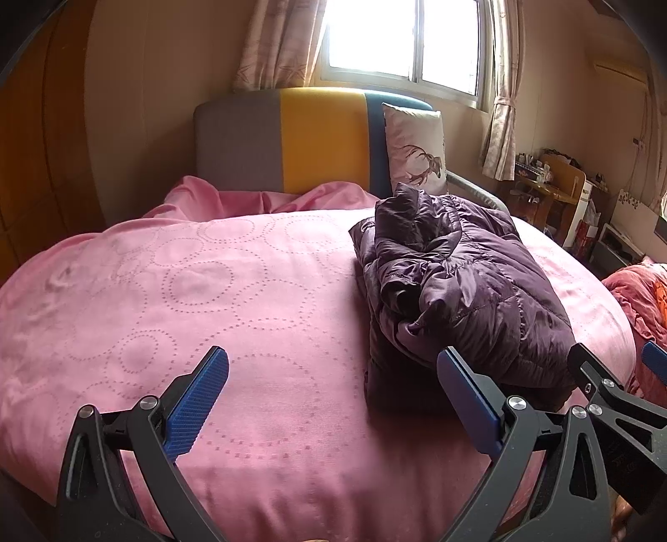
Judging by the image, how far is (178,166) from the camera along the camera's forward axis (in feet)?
3.492

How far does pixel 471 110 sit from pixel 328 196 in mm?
1296

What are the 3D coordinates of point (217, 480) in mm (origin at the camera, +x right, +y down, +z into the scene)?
(-85, 148, 129)

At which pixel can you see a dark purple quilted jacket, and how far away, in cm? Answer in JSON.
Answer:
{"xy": [455, 284], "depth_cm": 12.8}

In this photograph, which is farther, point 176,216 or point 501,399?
point 176,216

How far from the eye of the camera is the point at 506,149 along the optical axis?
4.035 feet

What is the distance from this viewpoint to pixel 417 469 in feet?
0.477

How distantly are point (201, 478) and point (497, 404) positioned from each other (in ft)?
0.643

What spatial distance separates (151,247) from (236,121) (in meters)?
0.760

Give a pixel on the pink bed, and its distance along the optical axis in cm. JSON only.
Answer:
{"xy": [188, 300], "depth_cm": 29.8}

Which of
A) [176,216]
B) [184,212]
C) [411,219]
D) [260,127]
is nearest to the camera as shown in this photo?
[411,219]

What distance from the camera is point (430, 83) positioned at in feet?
3.856

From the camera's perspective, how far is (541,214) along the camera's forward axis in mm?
1383

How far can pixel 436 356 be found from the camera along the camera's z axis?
0.437 feet

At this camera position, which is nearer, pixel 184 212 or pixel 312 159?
pixel 184 212

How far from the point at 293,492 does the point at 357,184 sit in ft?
3.370

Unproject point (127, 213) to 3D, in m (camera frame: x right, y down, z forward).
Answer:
(-1.208, -0.383, 1.103)

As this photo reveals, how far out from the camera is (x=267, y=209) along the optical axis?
3.138 feet

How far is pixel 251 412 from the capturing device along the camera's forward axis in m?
0.184
